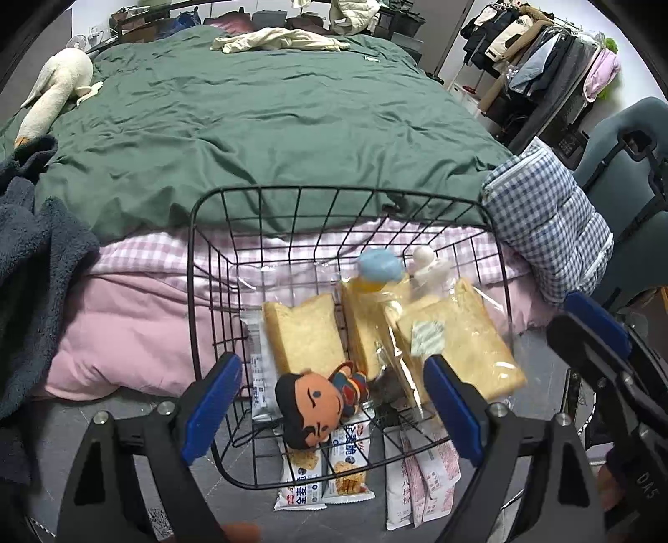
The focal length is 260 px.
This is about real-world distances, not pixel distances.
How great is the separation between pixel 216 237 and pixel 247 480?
0.917ft

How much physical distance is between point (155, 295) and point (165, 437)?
22.3cm

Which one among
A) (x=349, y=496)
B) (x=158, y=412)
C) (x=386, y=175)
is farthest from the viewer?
(x=386, y=175)

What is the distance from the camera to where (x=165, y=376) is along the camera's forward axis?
0.695 feet

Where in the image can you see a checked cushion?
(547,233)

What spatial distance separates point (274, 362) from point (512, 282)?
1.180 feet

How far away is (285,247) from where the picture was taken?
0.915 feet

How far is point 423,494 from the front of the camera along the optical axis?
236 mm

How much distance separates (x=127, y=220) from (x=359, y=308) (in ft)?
0.910

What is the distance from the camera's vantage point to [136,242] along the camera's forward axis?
0.226 meters

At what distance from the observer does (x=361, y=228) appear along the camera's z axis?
31.0 cm

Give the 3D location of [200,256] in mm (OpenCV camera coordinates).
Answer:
(-145, -28, 256)

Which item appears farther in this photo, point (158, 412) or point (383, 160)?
point (383, 160)

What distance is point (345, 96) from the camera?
0.445 m

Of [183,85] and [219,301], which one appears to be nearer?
[219,301]

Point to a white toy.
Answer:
(425, 262)

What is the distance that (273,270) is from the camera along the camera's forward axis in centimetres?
27.4

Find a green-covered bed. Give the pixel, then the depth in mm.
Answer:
(259, 117), 362 mm

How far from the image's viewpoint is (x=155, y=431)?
2.15 inches

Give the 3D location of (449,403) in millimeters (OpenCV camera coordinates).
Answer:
(44, 46, 81)

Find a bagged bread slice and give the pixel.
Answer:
[464,342]

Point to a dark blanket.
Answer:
(29,267)

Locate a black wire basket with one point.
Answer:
(200, 267)
